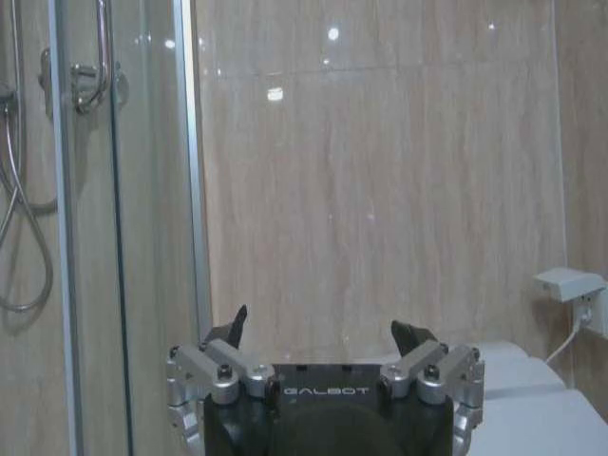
Which one is less deep in the scene, point 529,361 or point 490,172? Answer in a sentence.
Point 529,361 is the nearer one.
Is point 475,230 less than 500 millimeters out from the lens? Return a boolean.
false
What depth would a depth sensor at the camera report for point 512,110? Answer in a sentence.
It's roughly 922 millimeters from the lens.
Looking at this photo, what's the depth of point 363,139? Tell me briefly.
910 millimeters or so.
Point 28,382 is less than 2000 millimeters from camera, true? Return a boolean.
true
